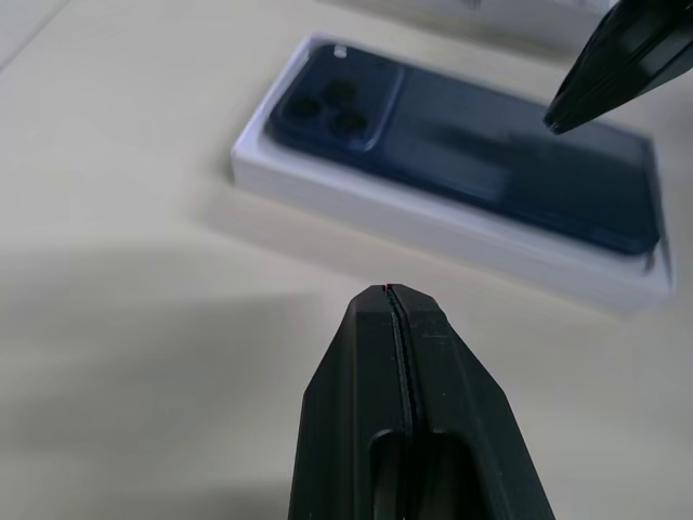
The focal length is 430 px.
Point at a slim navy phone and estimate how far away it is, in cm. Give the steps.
Position in the image: (466, 152)
Opposite edges: (290, 86), (655, 203)
Apparent span = √((655 - 290)² + (203 - 86)²) = 383 px
Physical span ≈ 14.9 cm
Distance = focal length · physical span / apparent span = 430 · 14.9 / 383 = 16.7 cm
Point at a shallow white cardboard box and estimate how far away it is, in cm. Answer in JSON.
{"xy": [433, 222], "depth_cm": 15.4}
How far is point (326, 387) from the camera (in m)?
0.066
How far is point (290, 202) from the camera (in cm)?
15.9
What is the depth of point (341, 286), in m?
0.145
